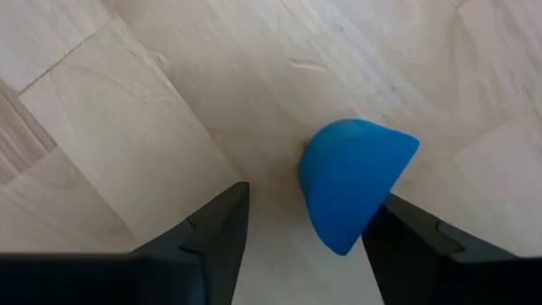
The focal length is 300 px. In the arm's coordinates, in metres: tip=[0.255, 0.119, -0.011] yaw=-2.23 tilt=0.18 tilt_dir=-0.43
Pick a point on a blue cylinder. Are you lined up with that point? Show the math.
Blue cylinder: at (352, 181)
Going straight down, the gripper lands at: (304, 193)
Gap right in the image ~ 0.012 m
Gap up in the image ~ 0.013 m
Image right, in the arm's axes = (cos(yaw), sin(yaw)) = (cos(-2.23), sin(-2.23)) = (-0.612, -0.790)
Image up, in the arm's axes = (-sin(yaw), cos(yaw)) = (0.790, -0.612)
Move = gap right * image right + gap up * image up = 0.012 * (-0.612, -0.790) + 0.013 * (0.790, -0.612) = (0.003, -0.017) m
Target = tip + move = (0.255, 0.119) + (0.003, -0.017) = (0.258, 0.102) m
Length of the move = sqrt(0.003**2 + (-0.017)**2) = 0.017 m
Lined up (within 0.02 m)? 0.017 < 0.02, so yes
